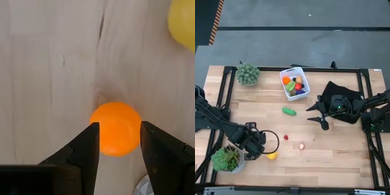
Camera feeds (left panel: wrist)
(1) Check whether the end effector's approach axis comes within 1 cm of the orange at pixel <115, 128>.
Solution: Nope
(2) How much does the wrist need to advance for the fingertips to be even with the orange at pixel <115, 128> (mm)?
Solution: 37 mm
